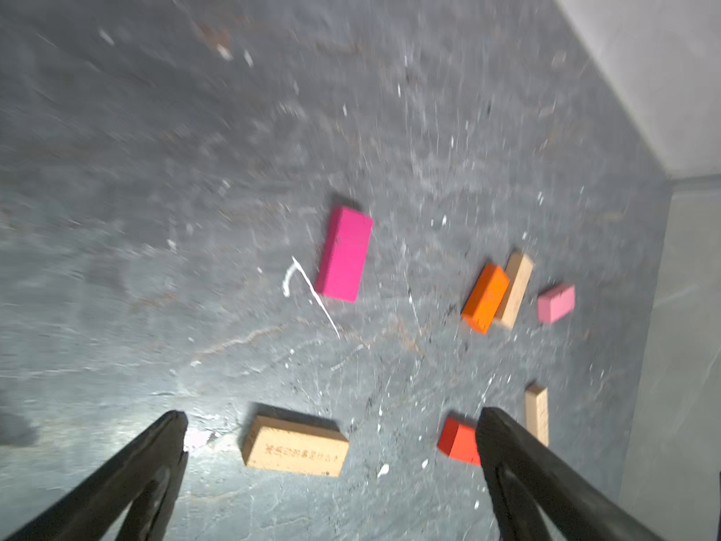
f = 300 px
[INFO] the surface at (299, 248) camera depth: 211 mm
[INFO] measured distance the surface at (231, 466) to the surface at (256, 180): 177 mm
[INFO] estimated depth of the surface at (231, 466): 197 mm
[INFO] the surface at (219, 166) camera range: 175 mm
[INFO] the surface at (612, 90)–the surface at (461, 302) distance: 431 mm
[INFO] sensor-to-surface at (612, 90) distance: 483 mm
[INFO] farther target (the surface at (461, 302), the surface at (256, 180)): The surface at (461, 302)
[INFO] range to the surface at (340, 119): 220 mm
